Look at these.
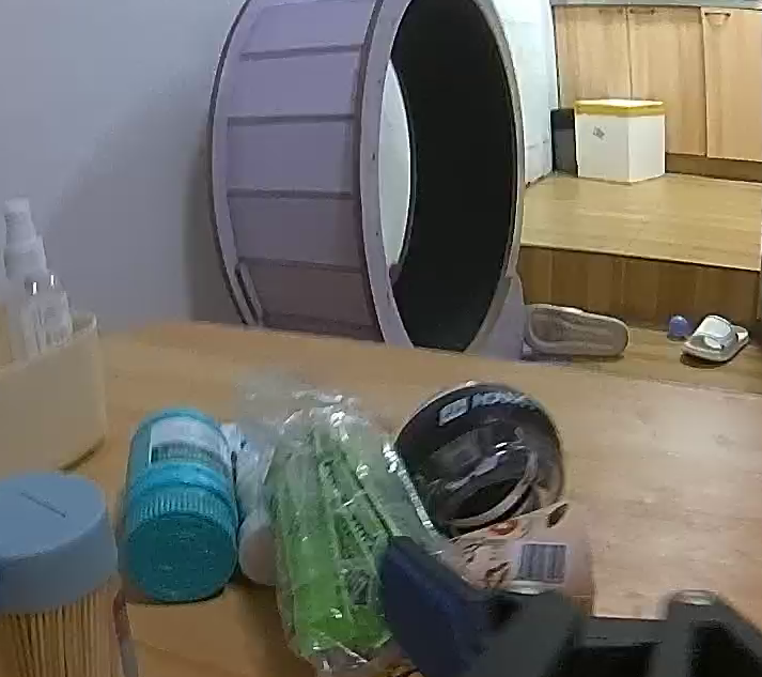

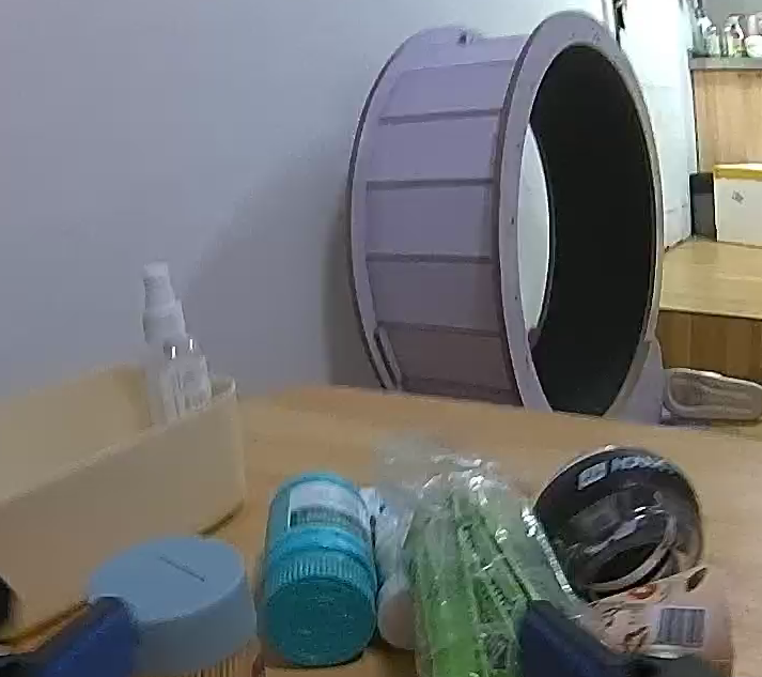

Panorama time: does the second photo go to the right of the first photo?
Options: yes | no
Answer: no
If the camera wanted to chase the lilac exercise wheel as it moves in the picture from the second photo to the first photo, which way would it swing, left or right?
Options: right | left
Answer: left
